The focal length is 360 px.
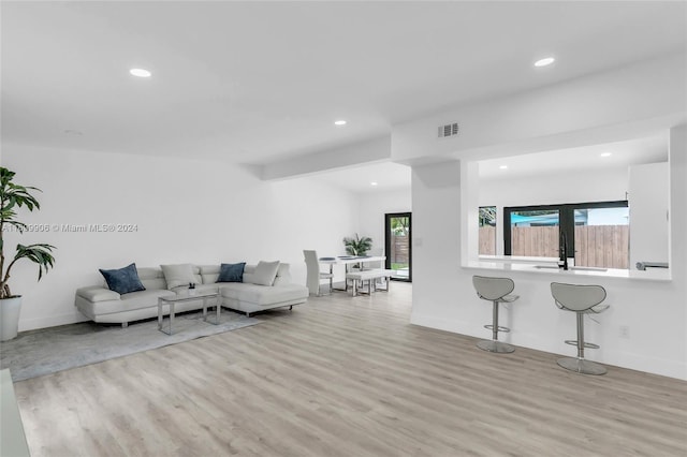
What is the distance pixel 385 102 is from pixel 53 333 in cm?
562

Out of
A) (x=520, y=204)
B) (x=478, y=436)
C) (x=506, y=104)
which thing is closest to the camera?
(x=478, y=436)

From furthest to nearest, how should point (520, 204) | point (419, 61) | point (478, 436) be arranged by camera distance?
point (520, 204) > point (419, 61) > point (478, 436)

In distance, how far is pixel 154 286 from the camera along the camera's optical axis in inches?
252

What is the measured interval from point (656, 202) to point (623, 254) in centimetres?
161

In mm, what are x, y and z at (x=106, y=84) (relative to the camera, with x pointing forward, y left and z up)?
(3549, 2308, 1408)

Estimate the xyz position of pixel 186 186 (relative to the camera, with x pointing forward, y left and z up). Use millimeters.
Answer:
(7211, 3116, 840)

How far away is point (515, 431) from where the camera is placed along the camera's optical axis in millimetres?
2523

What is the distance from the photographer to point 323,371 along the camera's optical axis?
3662mm

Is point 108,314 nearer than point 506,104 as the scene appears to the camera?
No

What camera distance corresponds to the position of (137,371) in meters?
3.71

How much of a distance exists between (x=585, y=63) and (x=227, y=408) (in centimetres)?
427

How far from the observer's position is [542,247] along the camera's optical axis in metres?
7.45

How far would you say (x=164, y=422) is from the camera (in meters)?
2.70

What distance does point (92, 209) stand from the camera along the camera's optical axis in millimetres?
6113

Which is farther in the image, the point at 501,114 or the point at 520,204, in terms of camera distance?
the point at 520,204

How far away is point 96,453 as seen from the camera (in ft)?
7.61

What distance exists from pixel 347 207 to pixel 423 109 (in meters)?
6.38

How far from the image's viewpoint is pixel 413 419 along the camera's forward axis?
8.84 feet

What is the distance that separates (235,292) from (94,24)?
4.56m

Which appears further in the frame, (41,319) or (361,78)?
(41,319)

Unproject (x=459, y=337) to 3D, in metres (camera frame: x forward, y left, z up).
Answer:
(4.77, -1.52, -1.43)

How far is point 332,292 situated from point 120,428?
6.20 m
